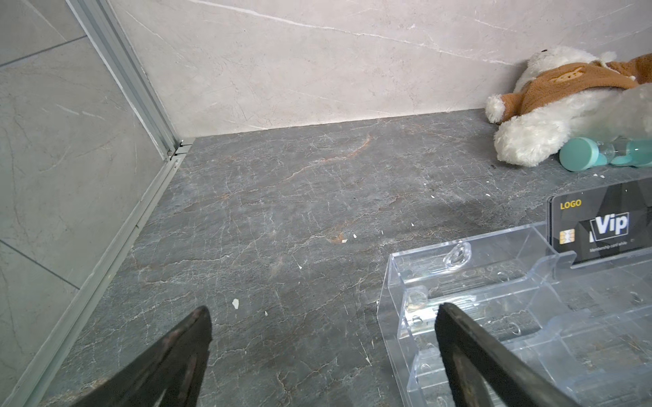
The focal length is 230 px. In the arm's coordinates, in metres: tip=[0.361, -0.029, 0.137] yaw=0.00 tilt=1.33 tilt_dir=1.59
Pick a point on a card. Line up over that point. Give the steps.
Card: pixel (592, 224)
Going straight down, the gripper lands at: (338, 394)
Gap right in the image ≈ 0.179 m
Gap up in the image ≈ 0.062 m
Image right, in the arm's axes = (cos(yaw), sin(yaw)) = (cos(0.00), sin(0.00)) = (1.000, 0.000)
Image up, in the arm's axes = (-sin(yaw), cos(yaw)) = (0.000, 1.000)
Move = gap right * image right + gap up * image up = 0.179 * (1.000, 0.000) + 0.062 * (0.000, 1.000) = (0.179, 0.062) m
New position = tip + move = (0.361, -0.029) + (0.179, 0.062) = (0.540, 0.033) m
Distance to move = sqrt(0.179^2 + 0.062^2) = 0.189 m
Lined up before moving (within 0.02 m)? 0.189 >= 0.02, so no
